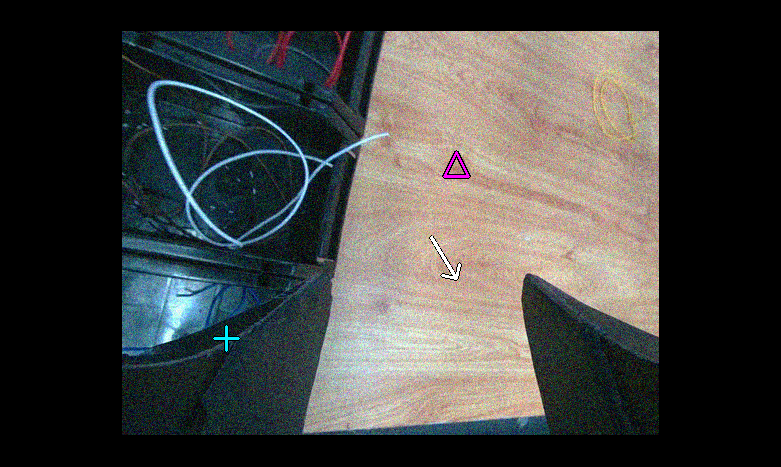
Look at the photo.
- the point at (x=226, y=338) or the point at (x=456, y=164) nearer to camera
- the point at (x=226, y=338)
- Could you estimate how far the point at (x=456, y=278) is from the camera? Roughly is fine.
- approximately 0.39m
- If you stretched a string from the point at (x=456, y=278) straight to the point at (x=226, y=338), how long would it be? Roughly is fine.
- approximately 0.32m
